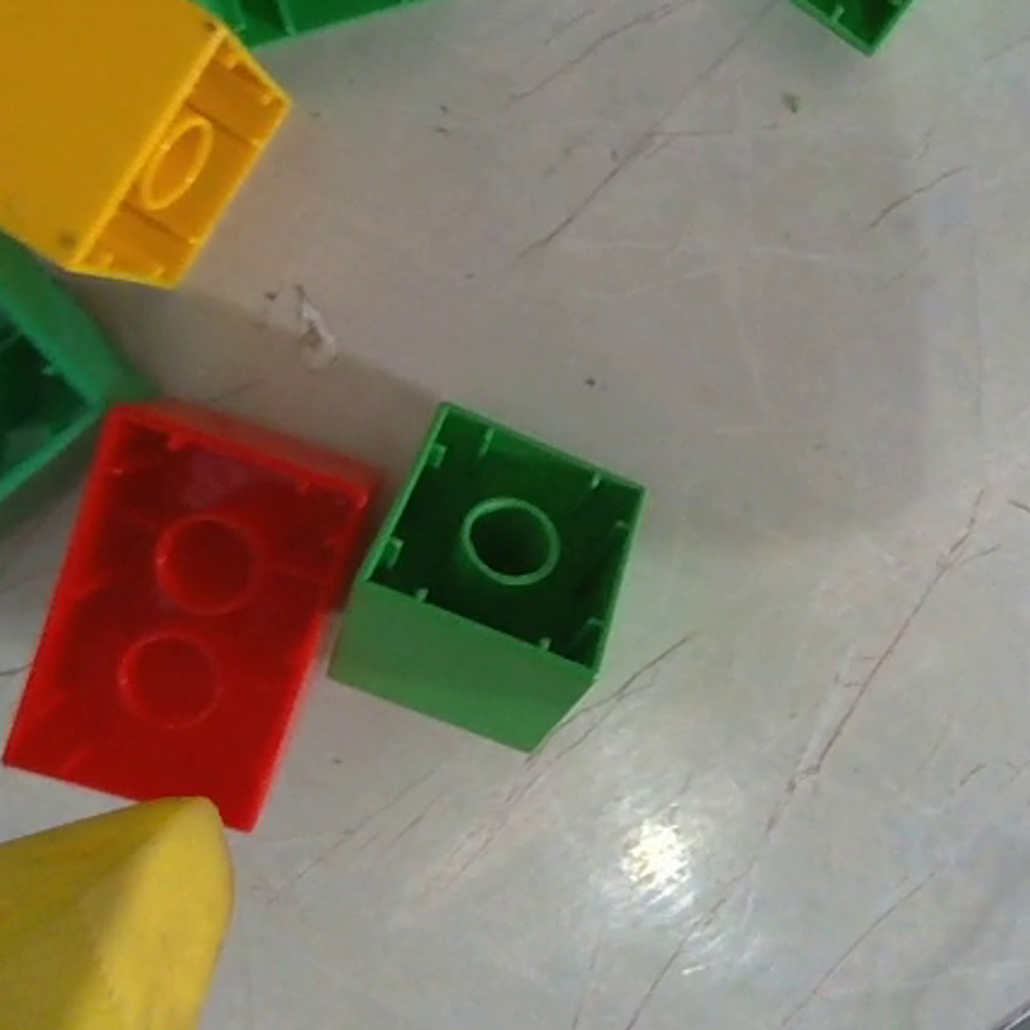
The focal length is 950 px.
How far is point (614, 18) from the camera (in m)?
0.14
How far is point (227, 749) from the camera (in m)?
0.12
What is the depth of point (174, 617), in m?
0.12
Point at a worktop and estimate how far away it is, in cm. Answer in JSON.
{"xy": [1028, 345], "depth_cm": 14.9}
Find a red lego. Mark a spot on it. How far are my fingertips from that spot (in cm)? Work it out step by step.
Where the fingertips would meet: pixel (636, 849), depth: about 9.3 cm
Red lego: pixel (186, 610), depth: about 11.7 cm
Ahead = object depth - fingertip depth = 11.7 - 9.3 = 2.4 cm
Right of the fingertips: about -5.6 cm
Down from the fingertips: about -2.1 cm
Distance = sqrt(ahead^2 + right^2 + down^2) = sqrt(2.4^2 + (-5.6)^2 + (-2.1)^2) = 6.4 cm
